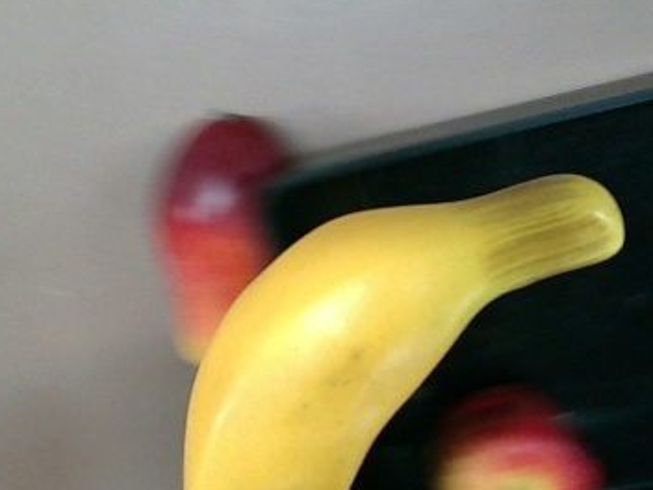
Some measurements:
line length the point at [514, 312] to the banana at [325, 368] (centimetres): 25.3
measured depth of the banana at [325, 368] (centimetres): 14.0
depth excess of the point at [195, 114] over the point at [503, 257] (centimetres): 20.8
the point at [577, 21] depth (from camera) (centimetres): 33.0
